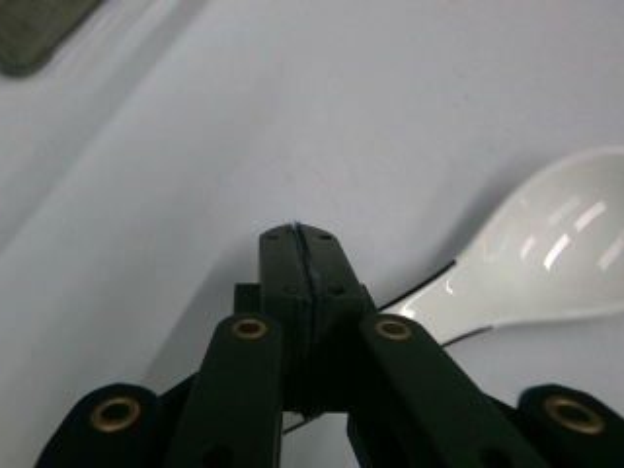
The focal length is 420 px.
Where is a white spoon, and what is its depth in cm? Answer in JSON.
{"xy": [566, 258], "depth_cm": 12.6}
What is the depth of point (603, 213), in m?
0.118
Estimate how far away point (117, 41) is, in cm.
14.6
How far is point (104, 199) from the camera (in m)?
0.124
